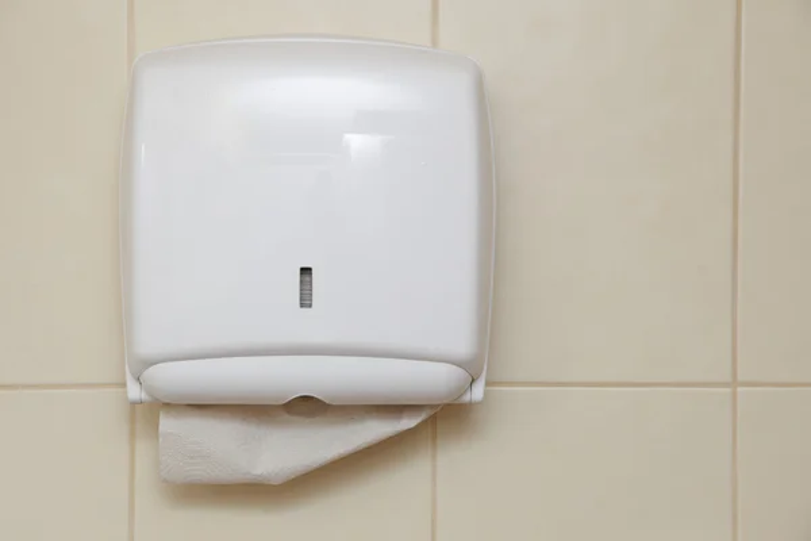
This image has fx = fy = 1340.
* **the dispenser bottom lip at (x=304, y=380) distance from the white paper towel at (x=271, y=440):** 65 millimeters
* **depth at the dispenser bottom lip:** 933 millimeters
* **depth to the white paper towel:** 971 millimeters
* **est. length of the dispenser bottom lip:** 239 millimeters
